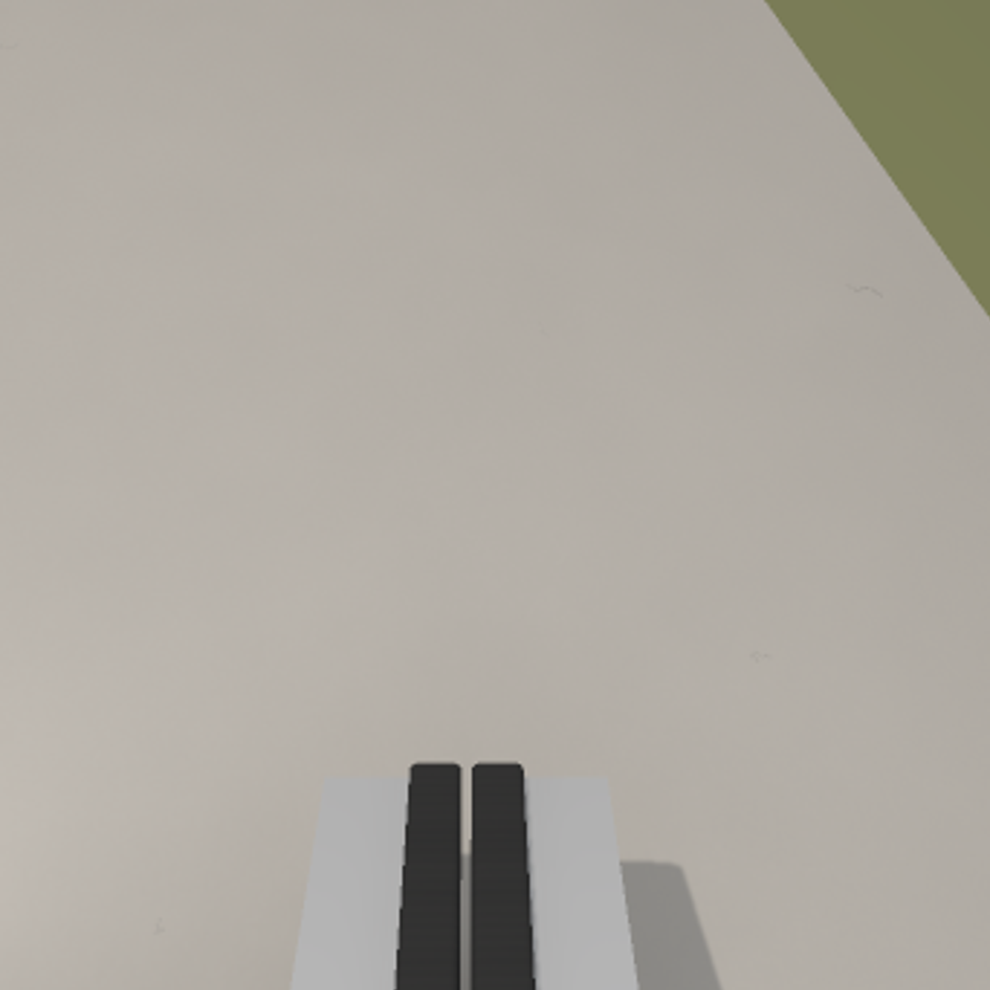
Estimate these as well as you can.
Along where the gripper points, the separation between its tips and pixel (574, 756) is 1 in.
